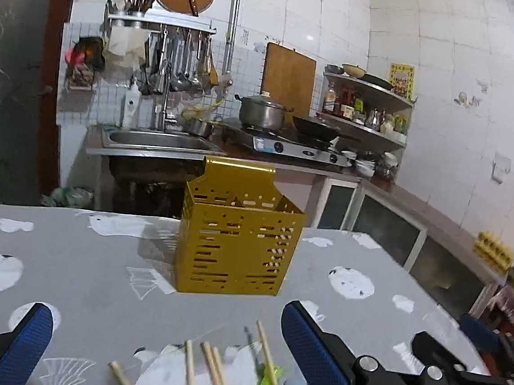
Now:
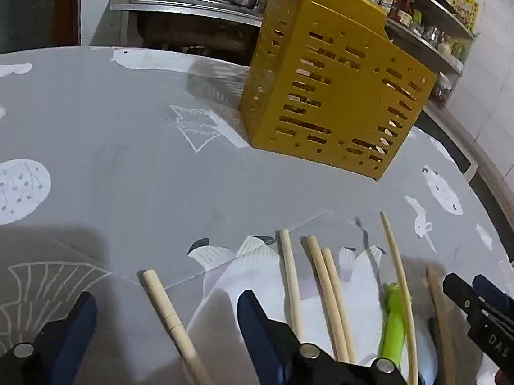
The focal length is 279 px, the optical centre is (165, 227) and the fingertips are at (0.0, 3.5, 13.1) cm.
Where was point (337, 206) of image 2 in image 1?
[232, 320]
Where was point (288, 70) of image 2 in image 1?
[192, 244]
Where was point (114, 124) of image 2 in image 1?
[93, 282]
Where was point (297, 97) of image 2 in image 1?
[199, 260]
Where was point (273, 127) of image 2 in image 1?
[188, 278]
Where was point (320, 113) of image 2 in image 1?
[217, 266]
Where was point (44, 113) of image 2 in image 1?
[49, 270]
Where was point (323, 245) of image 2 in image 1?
[214, 346]
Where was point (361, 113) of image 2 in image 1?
[246, 259]
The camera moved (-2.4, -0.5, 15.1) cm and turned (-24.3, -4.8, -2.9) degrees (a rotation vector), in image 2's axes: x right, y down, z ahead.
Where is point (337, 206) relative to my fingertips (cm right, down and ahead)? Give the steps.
Same point in image 1: (232, 320)
Lens distortion: too large to triangulate
Estimated depth ≈ 18.3 cm
Right of the camera ≈ 13.1 cm
Down from the camera ≈ -1.6 cm
Offset = (right, down, depth) − fingertips = (13.1, -1.6, 18.3) − (0.0, 3.5, 13.1) = (13.1, -5.1, 5.2) cm
Between the fingers? no
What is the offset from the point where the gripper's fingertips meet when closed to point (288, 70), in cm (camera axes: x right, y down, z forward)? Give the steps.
Same point in image 1: (192, 244)
Lens distortion: too large to triangulate
Estimated depth ≈ 15.7 cm
Right of the camera ≈ 8.6 cm
Down from the camera ≈ -10.9 cm
Offset = (right, down, depth) − fingertips = (8.6, -10.9, 15.7) − (0.0, 3.5, 13.1) = (8.6, -14.4, 2.6) cm
Between the fingers? no
